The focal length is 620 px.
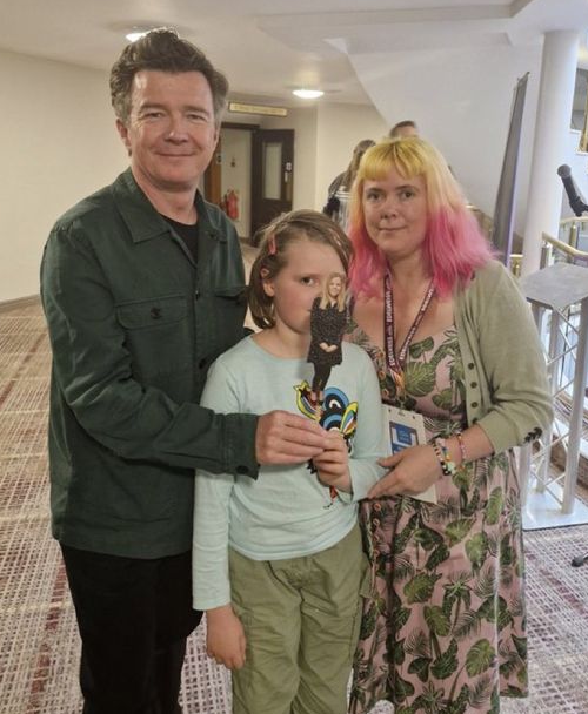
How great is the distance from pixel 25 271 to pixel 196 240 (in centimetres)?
616

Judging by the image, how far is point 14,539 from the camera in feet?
8.33

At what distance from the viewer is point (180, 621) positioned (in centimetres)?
127

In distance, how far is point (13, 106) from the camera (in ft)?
20.2

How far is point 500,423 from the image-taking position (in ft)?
3.84

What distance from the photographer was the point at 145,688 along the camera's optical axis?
4.00 feet

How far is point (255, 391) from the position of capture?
1041 millimetres

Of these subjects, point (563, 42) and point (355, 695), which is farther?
point (563, 42)

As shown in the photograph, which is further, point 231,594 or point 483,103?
point 483,103

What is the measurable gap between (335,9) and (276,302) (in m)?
4.03

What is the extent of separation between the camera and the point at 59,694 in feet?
5.85

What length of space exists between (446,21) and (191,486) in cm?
440

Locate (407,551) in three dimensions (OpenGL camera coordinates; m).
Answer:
(0.23, -0.39, -1.26)

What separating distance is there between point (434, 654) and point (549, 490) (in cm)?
189

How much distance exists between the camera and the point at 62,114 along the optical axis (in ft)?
22.1

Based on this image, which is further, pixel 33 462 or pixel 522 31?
pixel 522 31

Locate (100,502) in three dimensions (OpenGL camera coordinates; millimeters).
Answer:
(-335, -252, -1079)

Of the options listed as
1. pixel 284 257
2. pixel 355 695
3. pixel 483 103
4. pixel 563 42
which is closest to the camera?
pixel 284 257

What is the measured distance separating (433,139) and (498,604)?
623 cm

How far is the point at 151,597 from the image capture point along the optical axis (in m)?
1.16

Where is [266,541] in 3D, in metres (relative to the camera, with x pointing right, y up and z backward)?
(-0.05, -0.32, -1.08)

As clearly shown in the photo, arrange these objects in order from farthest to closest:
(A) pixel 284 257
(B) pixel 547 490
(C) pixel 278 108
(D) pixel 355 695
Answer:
1. (C) pixel 278 108
2. (B) pixel 547 490
3. (D) pixel 355 695
4. (A) pixel 284 257

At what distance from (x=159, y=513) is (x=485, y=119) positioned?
6289mm
